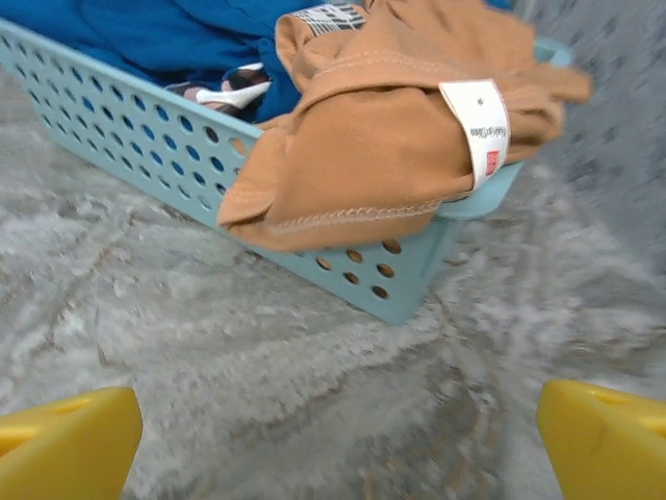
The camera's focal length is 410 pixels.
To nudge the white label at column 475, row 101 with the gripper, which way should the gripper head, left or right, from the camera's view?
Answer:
Right
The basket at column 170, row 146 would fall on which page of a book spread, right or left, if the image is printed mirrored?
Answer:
Right
